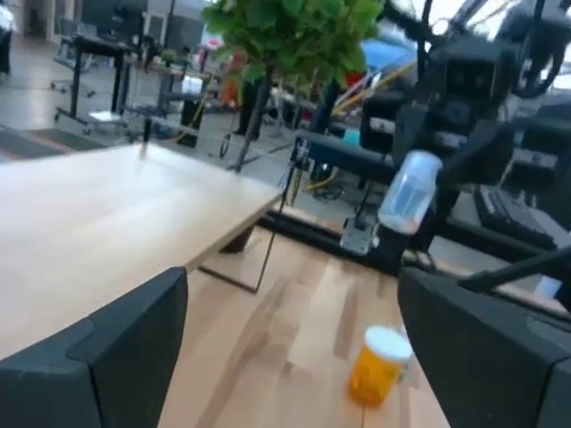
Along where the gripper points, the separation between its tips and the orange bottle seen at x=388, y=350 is 196 millimetres.
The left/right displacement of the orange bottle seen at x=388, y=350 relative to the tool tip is 108 millimetres right.
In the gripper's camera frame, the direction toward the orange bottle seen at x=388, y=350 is down.
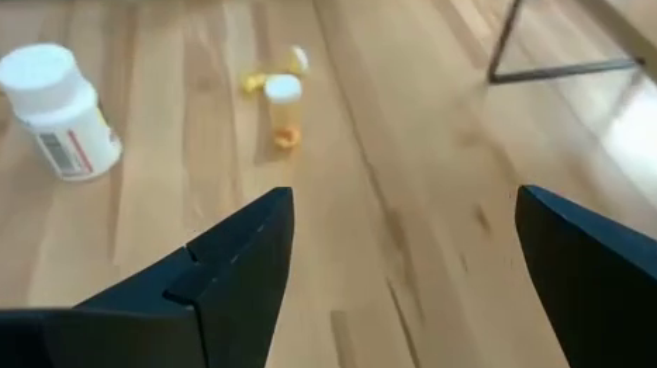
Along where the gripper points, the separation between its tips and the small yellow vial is 235 millimetres.
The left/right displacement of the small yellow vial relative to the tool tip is 79 millimetres left.
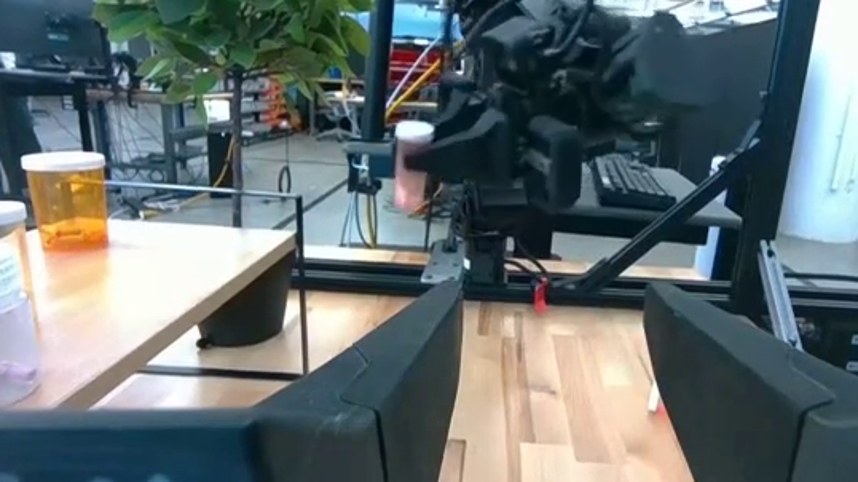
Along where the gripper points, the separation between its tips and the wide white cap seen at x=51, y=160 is 253 millimetres.
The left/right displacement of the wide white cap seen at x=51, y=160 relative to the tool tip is 333 millimetres left.
